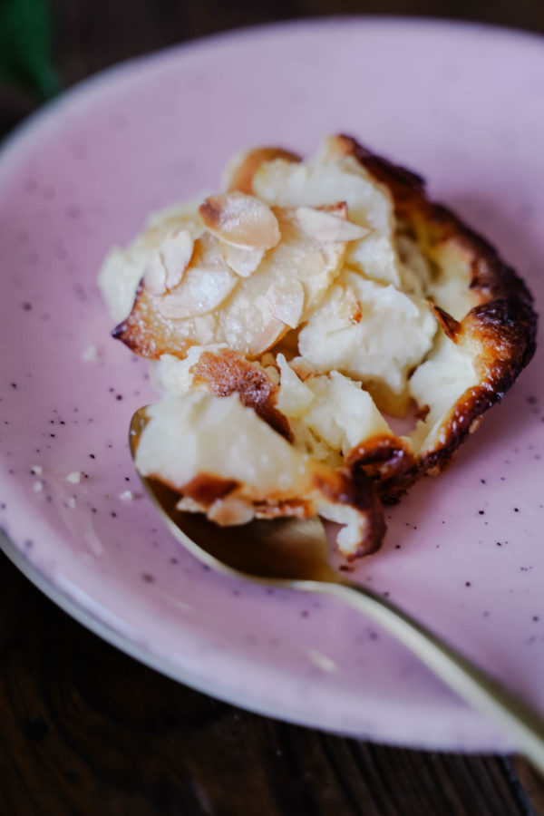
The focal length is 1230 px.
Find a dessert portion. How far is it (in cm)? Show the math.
Location: (313, 339)
Opposite edges: (153, 375), (527, 292)
Size in the image = sqrt((527 - 153)^2 + (375 - 292)^2) = 383 px
True size ≈ 6.5 cm
Depth = focal length * true size / size in the image = 1230 * 6.5 / 383 = 20.9 cm
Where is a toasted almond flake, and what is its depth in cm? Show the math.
Location: (240, 220)
Opposite edges: (200, 205), (280, 236)
Size in the image = sqrt((280 - 200)^2 + (236 - 205)^2) = 86 px
True size ≈ 1.5 cm
Depth = focal length * true size / size in the image = 1230 * 1.5 / 86 = 21.5 cm
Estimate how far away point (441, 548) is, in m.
0.198
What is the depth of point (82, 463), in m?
0.207
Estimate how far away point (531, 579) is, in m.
0.194
